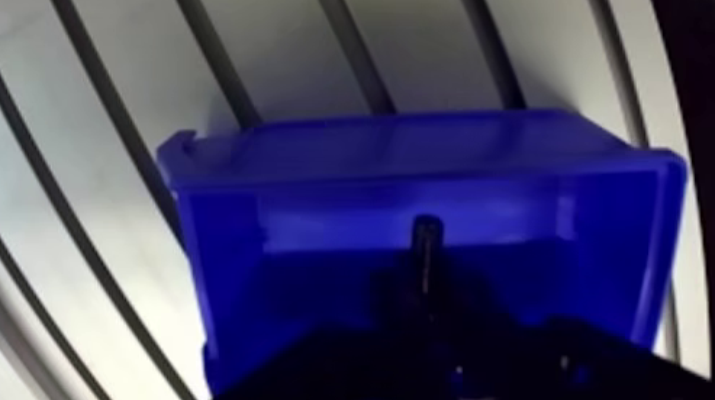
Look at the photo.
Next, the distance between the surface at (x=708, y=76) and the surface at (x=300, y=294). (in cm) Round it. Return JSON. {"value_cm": 129}
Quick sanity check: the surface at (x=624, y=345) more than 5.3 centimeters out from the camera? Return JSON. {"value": true}
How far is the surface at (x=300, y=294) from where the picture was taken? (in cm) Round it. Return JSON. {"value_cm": 23}
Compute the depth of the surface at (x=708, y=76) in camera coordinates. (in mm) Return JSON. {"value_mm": 1126}
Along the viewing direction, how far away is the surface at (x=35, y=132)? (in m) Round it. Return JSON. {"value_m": 0.22}
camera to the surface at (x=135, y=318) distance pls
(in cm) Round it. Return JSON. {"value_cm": 26}
